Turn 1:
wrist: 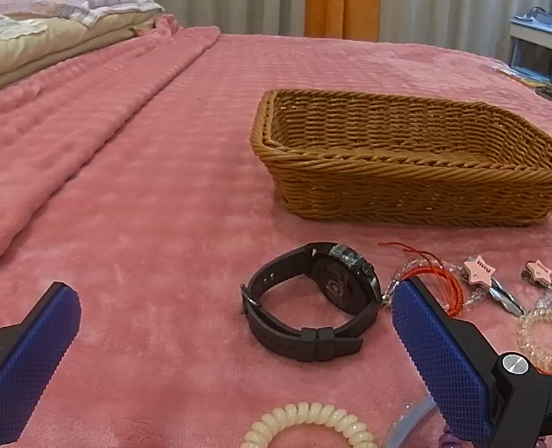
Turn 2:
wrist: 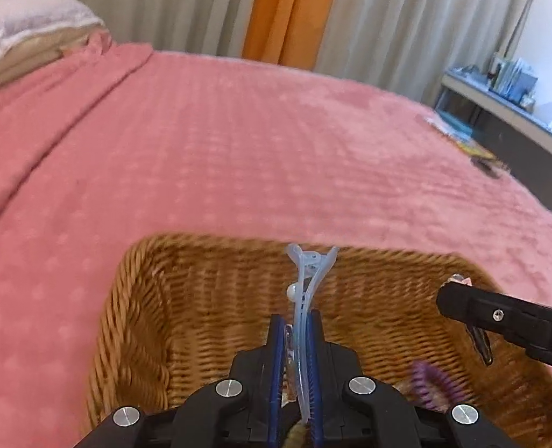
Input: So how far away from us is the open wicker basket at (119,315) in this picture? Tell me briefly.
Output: Somewhere near 151 millimetres.
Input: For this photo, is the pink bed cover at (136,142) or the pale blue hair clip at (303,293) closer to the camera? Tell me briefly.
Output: That would be the pale blue hair clip.
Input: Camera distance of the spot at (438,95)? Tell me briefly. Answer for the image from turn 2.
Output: Roughly 1895 millimetres.
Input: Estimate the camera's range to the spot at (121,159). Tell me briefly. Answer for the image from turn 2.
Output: I'd say 383 millimetres.
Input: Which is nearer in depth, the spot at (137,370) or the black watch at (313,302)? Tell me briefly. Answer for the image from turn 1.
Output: The spot at (137,370) sits closer.
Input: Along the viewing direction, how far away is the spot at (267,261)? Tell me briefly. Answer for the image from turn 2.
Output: The camera is 220 millimetres from the spot at (267,261).
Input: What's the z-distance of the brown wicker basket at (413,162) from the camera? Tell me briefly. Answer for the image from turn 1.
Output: Roughly 243 millimetres from the viewpoint.
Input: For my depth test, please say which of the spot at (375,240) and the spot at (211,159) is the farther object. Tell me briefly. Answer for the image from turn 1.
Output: Probably the spot at (211,159).
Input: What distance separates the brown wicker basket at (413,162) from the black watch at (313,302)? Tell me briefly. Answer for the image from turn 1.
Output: Roughly 111 millimetres in a straight line.
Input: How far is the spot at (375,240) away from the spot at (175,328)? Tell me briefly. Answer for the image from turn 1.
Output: It comes to 152 millimetres.
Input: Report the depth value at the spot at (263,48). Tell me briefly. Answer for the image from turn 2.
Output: It's roughly 1626 millimetres from the lens.
